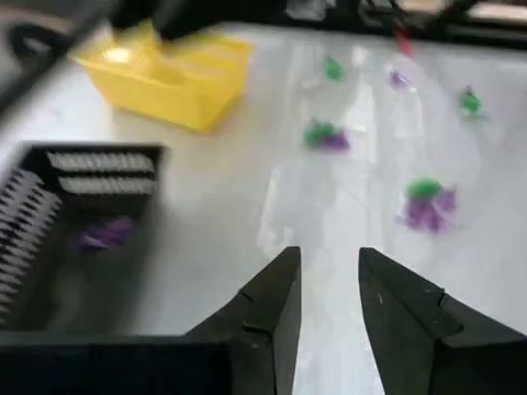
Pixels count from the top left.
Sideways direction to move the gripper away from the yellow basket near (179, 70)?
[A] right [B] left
A
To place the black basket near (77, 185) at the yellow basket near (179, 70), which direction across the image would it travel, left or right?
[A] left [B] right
B
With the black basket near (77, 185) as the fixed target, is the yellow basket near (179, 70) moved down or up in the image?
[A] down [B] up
A
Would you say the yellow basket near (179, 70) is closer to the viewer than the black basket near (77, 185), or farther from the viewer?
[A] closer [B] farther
B
